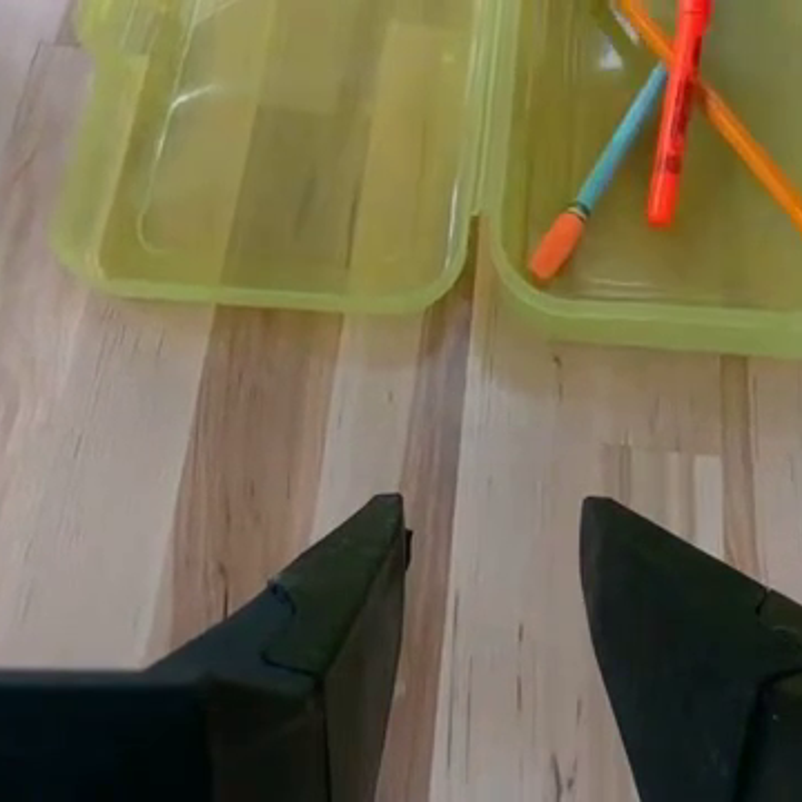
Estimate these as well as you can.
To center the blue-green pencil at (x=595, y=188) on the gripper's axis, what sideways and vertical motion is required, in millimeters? 45 mm right; 41 mm up
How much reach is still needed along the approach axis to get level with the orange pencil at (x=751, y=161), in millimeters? 178 mm
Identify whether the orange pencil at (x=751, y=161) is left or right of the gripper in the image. right
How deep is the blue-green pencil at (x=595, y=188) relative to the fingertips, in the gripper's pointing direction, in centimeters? 17.3 cm
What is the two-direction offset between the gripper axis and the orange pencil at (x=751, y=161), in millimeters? 102 mm right; 50 mm up
